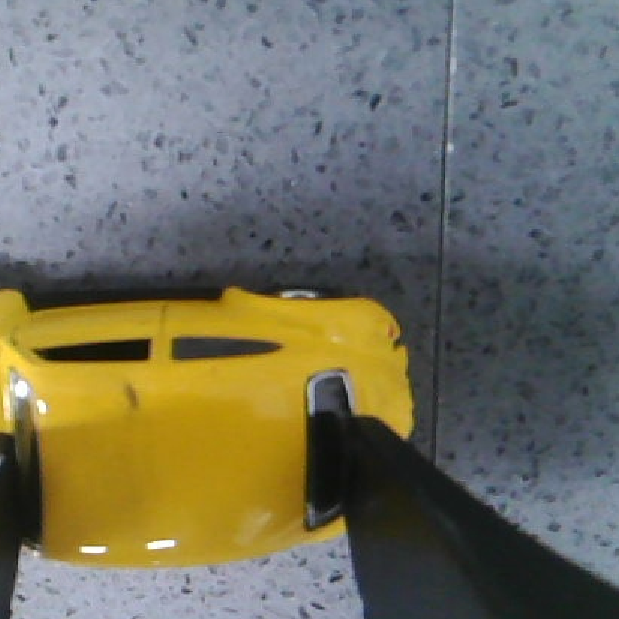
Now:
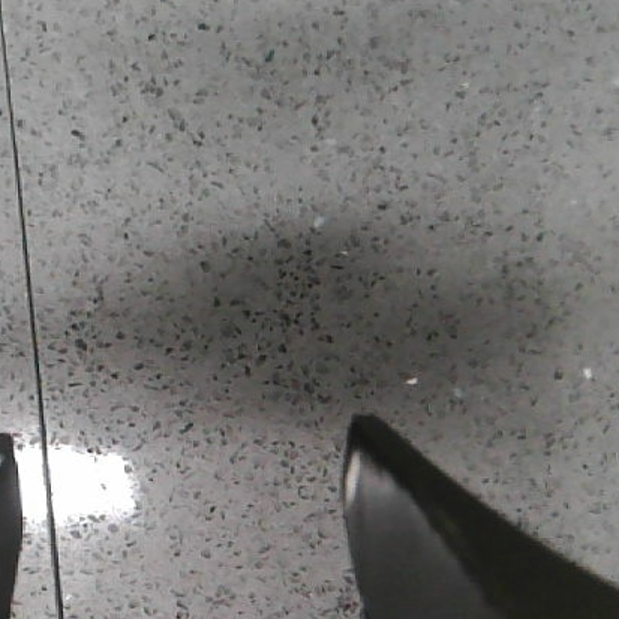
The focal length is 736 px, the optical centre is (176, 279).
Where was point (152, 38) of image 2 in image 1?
out of view
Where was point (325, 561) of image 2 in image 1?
out of view
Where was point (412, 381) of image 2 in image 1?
out of view
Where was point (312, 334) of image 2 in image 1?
out of view
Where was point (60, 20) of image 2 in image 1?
[541, 58]
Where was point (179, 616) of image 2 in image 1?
out of view
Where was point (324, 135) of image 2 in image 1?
out of view
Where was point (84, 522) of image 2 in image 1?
out of view
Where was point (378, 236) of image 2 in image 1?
out of view
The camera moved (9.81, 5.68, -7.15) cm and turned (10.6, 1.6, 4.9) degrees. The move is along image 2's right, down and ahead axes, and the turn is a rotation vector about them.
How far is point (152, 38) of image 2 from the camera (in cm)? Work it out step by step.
In image 1: out of view, so can't triangulate
Depth ≈ 22.2 cm
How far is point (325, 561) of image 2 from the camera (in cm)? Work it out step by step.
In image 1: out of view, so can't triangulate
Depth ≈ 22.0 cm
